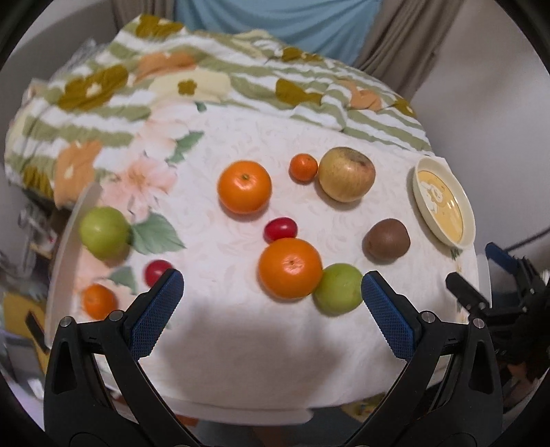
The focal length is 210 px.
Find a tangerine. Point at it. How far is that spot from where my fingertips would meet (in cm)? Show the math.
Where the fingertips would meet: at (273, 265), depth ≈ 13.1 cm
Tangerine: at (289, 266), depth ≈ 17.2 cm
Ahead = object depth − fingertip depth = 17.2 − 13.1 = 4.1 cm
Right of the fingertips ≈ 1.3 cm
Down from the fingertips ≈ 1.2 cm
Straight-line distance = √(ahead² + right² + down²) = √(4.1² + 1.3² + 1.2²) = 4.5 cm
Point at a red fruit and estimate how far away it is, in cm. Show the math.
Position in the image: (281, 227)
Opposite edges: (264, 232), (296, 225)
Apparent size = √((296 − 264)² + (232 − 225)²) = 33 px
Actual size ≈ 3.4 cm
Depth = focal length × actual size ÷ apparent size = 210 × 3.4 ÷ 33 = 21.6 cm
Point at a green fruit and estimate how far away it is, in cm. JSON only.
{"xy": [337, 295], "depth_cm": 17.5}
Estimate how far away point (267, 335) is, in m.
0.181
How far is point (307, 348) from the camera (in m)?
0.180
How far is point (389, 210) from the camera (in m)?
0.289
